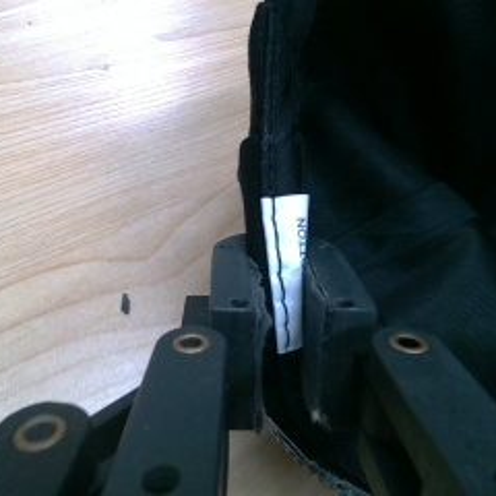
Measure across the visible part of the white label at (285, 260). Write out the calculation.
True size ≈ 3.0 cm
Opposite edges: (285, 197), (285, 352)
Size in pixels = 352 − 197 = 155 px
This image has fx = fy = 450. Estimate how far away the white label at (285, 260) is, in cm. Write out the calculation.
Depth = focal length × true size / size in pixels = 450 × 3.0 / 155 = 8.7 cm
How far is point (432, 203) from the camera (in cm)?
14.3
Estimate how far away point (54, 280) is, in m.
0.140
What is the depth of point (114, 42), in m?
0.211
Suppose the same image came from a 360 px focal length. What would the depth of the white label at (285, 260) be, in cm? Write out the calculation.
Depth = focal length × true size / size in pixels = 360 × 3.0 / 155 = 7.0 cm
